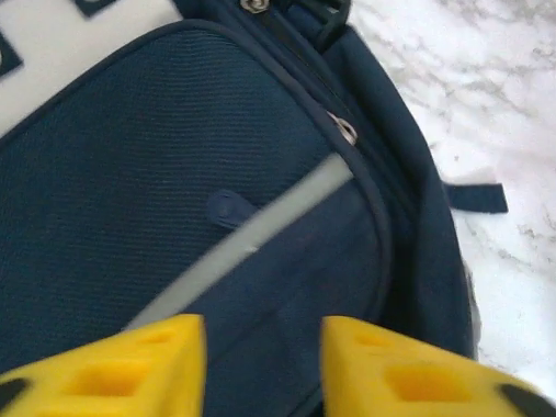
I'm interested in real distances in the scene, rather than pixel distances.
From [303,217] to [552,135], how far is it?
317 mm

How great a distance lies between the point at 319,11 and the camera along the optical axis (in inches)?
8.87

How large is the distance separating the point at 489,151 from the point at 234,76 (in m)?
0.257

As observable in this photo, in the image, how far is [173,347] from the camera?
7.5 cm

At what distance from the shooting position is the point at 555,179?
0.366m

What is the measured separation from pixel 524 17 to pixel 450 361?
0.423m

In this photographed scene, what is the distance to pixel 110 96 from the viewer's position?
0.595ft

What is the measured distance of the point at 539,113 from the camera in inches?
14.79

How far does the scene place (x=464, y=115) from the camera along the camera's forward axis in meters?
0.353

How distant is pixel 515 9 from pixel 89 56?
375 mm

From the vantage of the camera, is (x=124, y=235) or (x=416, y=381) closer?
(x=416, y=381)

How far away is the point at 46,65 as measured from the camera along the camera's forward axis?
0.195 m

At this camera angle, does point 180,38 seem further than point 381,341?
Yes

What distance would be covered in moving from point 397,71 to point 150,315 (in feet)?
0.902

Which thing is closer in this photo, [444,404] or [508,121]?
[444,404]

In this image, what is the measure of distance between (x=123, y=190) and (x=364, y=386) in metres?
0.137

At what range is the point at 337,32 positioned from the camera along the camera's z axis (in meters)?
0.222

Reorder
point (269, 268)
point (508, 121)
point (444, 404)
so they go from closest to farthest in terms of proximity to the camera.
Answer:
point (444, 404) < point (269, 268) < point (508, 121)

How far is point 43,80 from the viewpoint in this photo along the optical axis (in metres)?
0.194

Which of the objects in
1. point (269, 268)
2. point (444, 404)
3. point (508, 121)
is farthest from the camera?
point (508, 121)

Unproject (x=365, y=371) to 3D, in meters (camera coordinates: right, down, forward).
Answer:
(0.014, 0.026, 0.069)

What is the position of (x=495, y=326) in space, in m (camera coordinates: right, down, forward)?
(0.161, 0.087, 0.324)

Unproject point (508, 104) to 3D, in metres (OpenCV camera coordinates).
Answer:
(0.194, -0.088, 0.368)
